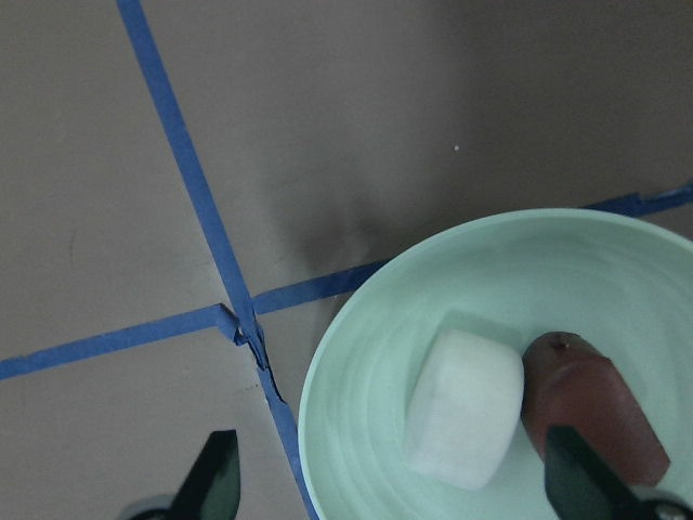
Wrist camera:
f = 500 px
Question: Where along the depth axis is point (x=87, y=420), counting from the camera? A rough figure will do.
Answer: 10 inches.

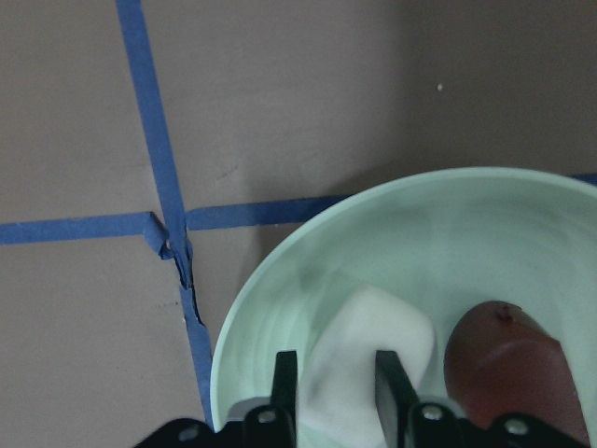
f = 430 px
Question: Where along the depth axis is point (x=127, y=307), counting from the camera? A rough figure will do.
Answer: 8 inches.

